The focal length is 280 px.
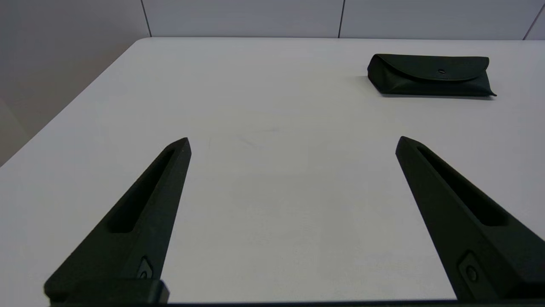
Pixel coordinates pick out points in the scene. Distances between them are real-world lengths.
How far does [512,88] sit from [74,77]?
0.886 m

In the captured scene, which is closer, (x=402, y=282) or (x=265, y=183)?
(x=402, y=282)

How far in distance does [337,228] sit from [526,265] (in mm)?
172

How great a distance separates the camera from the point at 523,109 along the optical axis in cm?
38.0

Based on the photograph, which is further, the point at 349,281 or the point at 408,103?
the point at 408,103

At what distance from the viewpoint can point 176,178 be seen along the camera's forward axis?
103mm

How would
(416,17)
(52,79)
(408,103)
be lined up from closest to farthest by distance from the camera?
(408,103)
(416,17)
(52,79)

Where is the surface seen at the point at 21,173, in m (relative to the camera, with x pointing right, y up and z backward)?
(-0.260, -0.016, -0.277)

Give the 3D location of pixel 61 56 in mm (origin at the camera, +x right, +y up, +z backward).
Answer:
(-491, 228, -619)

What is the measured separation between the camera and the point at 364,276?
0.659ft

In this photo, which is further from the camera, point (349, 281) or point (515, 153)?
point (515, 153)

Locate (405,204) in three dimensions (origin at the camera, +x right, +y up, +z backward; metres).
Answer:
(0.118, -0.044, -0.251)

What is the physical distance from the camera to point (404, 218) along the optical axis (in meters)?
0.240

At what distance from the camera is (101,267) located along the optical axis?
63mm

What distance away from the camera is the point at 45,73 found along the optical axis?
644 mm

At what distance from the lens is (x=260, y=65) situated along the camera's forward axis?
48.3 cm

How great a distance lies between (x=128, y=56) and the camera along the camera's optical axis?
507mm

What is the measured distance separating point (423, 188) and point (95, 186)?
11.10 inches

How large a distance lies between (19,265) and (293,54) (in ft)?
1.567

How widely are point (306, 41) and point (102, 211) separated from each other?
494 mm

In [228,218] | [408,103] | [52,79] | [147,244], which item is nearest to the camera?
[147,244]

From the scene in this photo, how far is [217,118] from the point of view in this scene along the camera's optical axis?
356mm

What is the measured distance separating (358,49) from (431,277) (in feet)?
1.519
